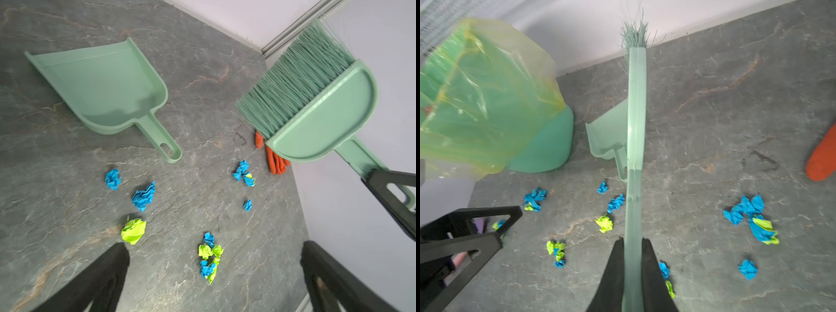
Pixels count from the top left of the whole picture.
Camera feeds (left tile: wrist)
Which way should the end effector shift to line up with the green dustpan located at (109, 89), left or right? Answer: Left.
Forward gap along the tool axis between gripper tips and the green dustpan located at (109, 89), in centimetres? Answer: ~22.0 centimetres.
